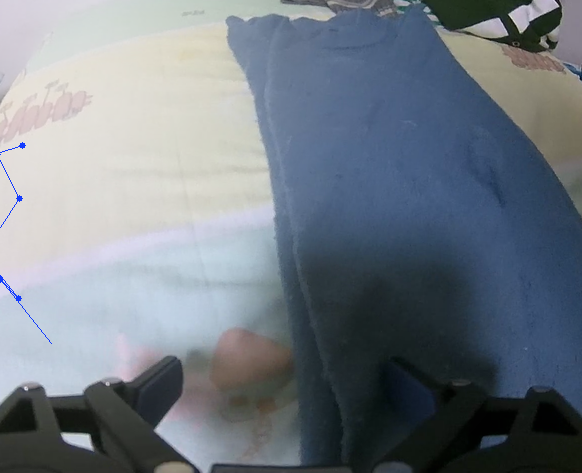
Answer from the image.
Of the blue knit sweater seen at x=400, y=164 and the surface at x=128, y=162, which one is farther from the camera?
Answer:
The surface at x=128, y=162 is further away.
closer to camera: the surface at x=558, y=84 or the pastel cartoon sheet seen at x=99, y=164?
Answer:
The pastel cartoon sheet seen at x=99, y=164 is the nearer one.
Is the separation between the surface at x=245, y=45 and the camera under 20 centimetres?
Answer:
nope
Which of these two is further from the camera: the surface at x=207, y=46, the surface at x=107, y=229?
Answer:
I'd go with the surface at x=207, y=46.
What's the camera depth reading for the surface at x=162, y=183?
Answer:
The camera is 23.8 centimetres from the surface at x=162, y=183.
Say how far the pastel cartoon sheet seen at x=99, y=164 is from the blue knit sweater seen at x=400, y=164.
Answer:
I get 21.0 centimetres.
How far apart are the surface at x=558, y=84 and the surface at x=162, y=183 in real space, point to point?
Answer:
48.3 centimetres or so.
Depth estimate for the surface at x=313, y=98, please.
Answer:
Its depth is about 25.3 centimetres.
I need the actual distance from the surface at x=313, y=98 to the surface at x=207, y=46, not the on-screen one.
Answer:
18.5 centimetres
